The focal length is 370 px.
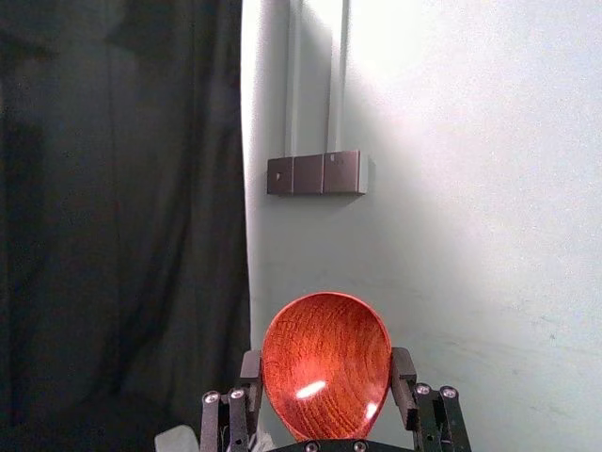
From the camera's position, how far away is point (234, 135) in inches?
37.09

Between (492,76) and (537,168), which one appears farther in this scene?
(492,76)

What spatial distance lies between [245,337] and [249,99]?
0.603 meters

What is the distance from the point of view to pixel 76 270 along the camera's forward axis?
755 mm

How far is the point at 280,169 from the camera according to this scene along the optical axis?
888 millimetres

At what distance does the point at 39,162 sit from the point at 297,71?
585 millimetres

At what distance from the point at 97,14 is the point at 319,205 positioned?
0.609 meters

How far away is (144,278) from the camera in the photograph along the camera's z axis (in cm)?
85.4

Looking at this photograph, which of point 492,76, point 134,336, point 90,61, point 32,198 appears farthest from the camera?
point 134,336

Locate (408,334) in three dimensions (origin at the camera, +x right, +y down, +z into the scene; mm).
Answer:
(215, 215, 734)

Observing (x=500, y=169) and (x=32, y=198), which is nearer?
(x=500, y=169)

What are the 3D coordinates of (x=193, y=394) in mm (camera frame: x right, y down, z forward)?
(-272, 424, 933)

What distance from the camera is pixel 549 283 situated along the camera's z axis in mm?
583

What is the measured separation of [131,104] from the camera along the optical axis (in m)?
0.801

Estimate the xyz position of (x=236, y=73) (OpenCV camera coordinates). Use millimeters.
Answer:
(-163, -390, 942)

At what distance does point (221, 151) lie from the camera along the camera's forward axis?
3.050 feet

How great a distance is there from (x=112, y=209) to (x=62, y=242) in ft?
0.375

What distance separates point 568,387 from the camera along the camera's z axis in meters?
0.568

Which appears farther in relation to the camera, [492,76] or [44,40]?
[44,40]

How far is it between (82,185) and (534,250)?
0.848 m

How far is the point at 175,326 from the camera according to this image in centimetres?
91.4

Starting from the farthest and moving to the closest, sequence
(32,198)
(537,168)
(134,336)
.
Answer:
(134,336), (32,198), (537,168)

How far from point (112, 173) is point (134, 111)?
14.6 centimetres
